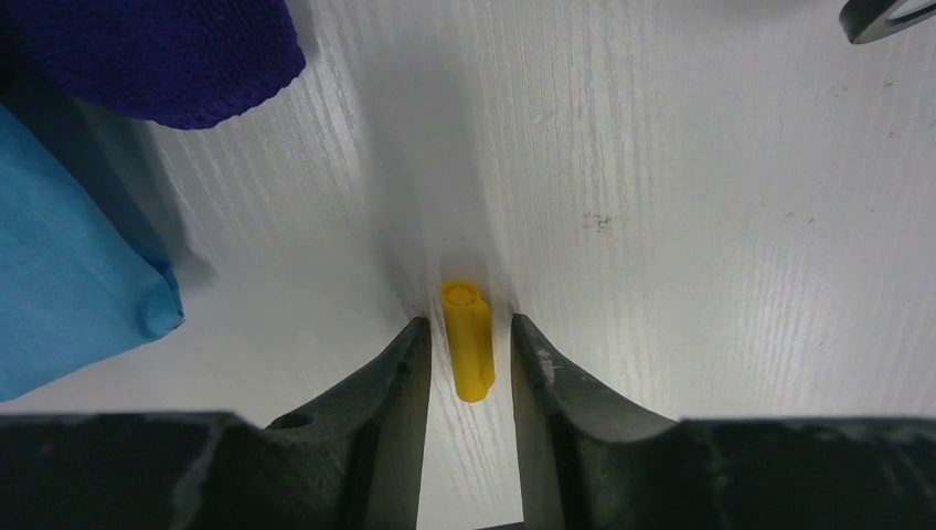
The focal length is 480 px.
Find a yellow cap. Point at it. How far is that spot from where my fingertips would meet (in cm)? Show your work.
Where the fingertips would meet: at (469, 326), depth ≈ 14.9 cm
Yellow cap: at (466, 311), depth ≈ 13.8 cm
Ahead = object depth - fingertip depth = 13.8 - 14.9 = -1.1 cm
Right of the fingertips ≈ -0.1 cm
Down from the fingertips ≈ -0.6 cm
Total distance = √(ahead² + right² + down²) = √((-1.1)² + (-0.1)² + (-0.6)²) = 1.3 cm
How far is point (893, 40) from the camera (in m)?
0.112
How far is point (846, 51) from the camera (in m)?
0.113
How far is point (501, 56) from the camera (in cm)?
11.0
